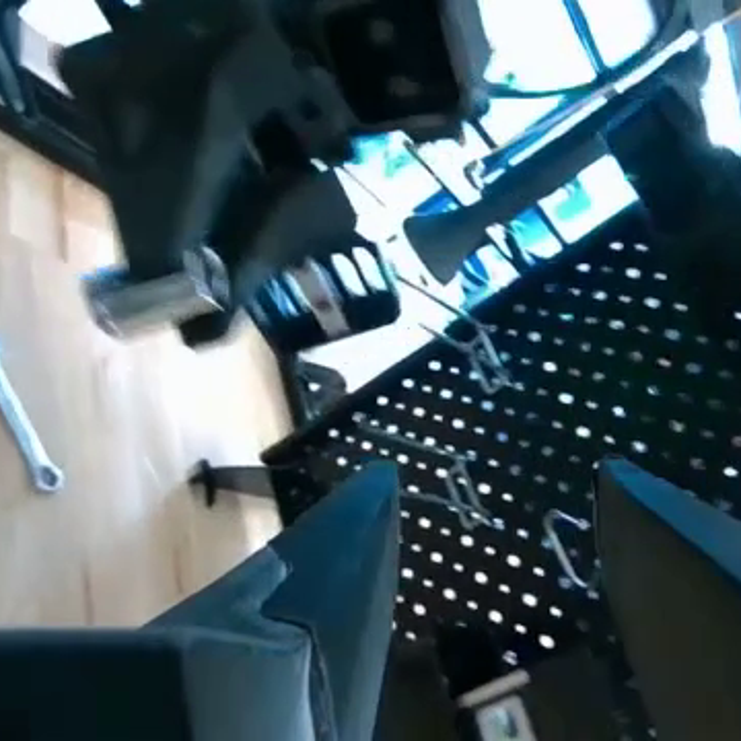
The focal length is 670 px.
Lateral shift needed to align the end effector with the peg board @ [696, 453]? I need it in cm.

right by 13.5 centimetres

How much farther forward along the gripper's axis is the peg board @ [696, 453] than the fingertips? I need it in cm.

about 24.2 centimetres

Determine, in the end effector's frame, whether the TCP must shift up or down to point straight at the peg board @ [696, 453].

down

